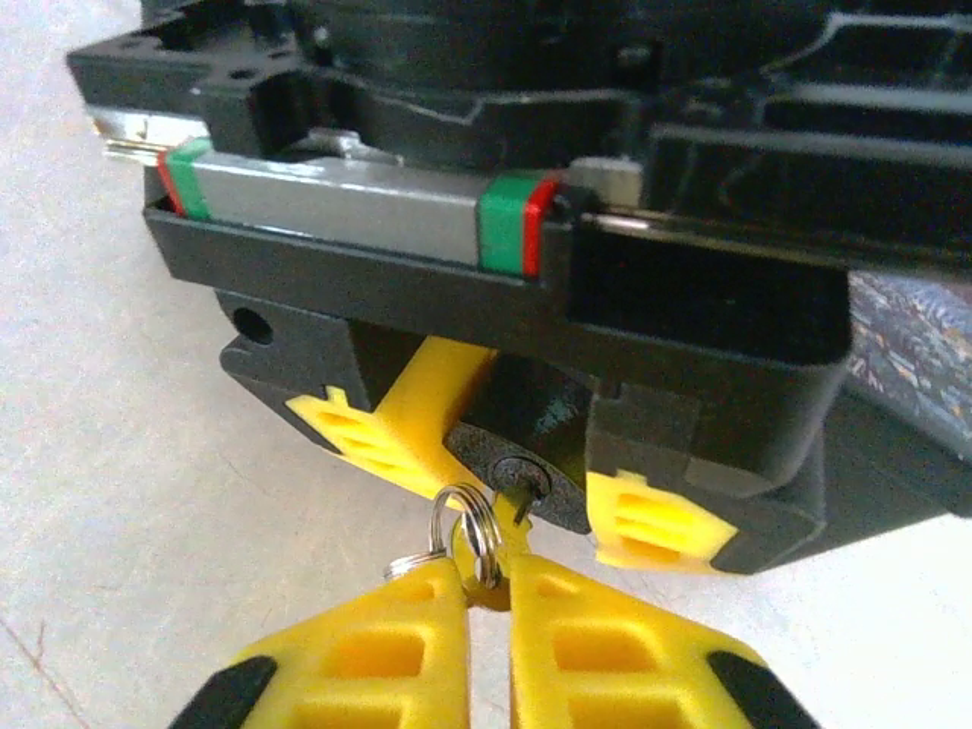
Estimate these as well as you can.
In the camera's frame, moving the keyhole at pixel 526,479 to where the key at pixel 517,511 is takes 0.1 centimeters left, 0.6 centimeters down and 0.3 centimeters forward.
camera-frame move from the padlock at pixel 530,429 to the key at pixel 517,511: 0.2 centimeters left, 1.4 centimeters down and 0.5 centimeters forward
